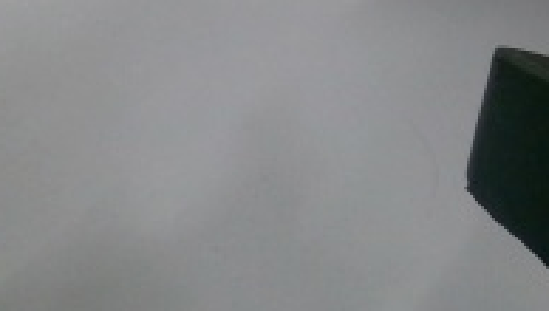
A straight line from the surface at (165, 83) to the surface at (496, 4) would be 118 millimeters long.
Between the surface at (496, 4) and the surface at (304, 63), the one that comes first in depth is the surface at (304, 63).
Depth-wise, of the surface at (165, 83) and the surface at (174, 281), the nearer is the surface at (174, 281).
